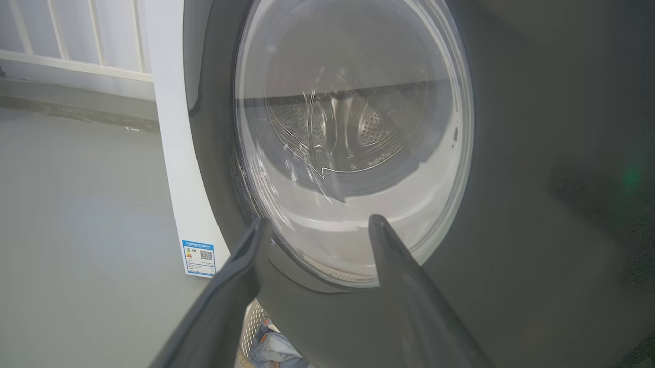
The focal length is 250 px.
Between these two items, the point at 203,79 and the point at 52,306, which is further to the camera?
the point at 52,306

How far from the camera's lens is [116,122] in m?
1.17

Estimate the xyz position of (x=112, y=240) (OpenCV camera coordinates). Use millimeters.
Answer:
(-546, 162, 633)

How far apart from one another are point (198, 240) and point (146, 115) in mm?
933

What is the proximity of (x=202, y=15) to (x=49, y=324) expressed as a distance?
619 millimetres

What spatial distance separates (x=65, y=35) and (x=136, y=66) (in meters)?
0.30

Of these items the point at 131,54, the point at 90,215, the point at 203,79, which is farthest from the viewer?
the point at 131,54

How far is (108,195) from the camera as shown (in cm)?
76.8

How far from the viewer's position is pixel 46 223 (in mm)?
632

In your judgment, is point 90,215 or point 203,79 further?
point 90,215

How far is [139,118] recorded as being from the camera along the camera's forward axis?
1.14 meters

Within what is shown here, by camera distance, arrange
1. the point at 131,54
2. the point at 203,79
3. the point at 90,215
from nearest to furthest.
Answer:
the point at 203,79
the point at 90,215
the point at 131,54

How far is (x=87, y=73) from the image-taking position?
114.7 centimetres

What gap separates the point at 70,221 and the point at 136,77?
0.74 meters

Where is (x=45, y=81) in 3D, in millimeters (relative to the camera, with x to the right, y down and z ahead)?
(-1371, -474, 1162)

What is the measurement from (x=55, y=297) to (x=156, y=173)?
1.683 feet

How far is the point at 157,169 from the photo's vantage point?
0.94m

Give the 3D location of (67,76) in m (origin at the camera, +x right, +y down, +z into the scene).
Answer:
(-1.239, -0.484, 1.155)

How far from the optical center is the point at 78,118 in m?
1.15

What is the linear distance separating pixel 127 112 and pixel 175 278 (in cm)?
95.3

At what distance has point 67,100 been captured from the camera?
1134mm

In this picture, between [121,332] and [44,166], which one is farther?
[44,166]

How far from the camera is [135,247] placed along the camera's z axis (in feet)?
2.07
